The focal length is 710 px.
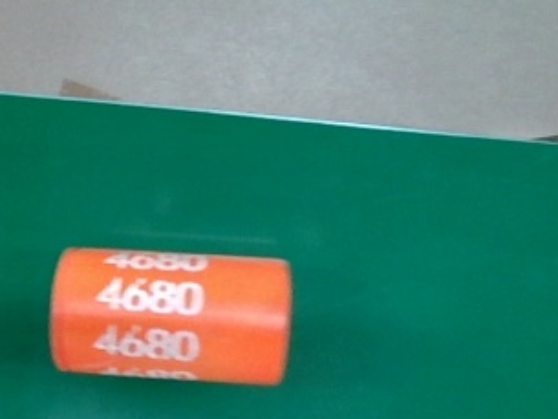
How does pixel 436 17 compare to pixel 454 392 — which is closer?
pixel 454 392

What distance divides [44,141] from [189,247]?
0.227 feet

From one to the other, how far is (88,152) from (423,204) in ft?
0.425

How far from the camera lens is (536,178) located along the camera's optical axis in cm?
28.5

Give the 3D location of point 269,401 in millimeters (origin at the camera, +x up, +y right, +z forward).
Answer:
(-77, -4, 279)

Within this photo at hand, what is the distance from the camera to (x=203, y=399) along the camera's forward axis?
27.6 cm

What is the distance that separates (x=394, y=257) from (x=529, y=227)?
5.2cm

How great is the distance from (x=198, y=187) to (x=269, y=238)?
34mm

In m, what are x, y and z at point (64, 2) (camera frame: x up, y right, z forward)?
(0.098, -0.102, 0.336)

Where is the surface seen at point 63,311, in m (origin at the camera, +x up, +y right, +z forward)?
(-0.030, -0.065, 0.204)

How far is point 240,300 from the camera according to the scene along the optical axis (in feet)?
0.683

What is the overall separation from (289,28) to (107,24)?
8.6 centimetres

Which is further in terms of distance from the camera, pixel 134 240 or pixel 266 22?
pixel 266 22

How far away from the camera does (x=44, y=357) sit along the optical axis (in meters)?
0.270

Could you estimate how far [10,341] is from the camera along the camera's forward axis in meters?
0.268

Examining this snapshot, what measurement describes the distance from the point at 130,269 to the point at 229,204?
0.072m

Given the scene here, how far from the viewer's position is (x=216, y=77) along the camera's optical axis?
34.3 centimetres

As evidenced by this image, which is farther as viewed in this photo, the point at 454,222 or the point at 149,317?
the point at 454,222

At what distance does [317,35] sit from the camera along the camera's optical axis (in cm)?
34.6

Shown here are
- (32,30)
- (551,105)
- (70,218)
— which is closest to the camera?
(70,218)

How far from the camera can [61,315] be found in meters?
0.205

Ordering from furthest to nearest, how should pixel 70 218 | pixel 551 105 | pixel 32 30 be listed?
1. pixel 551 105
2. pixel 32 30
3. pixel 70 218

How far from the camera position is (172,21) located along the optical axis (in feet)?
1.116
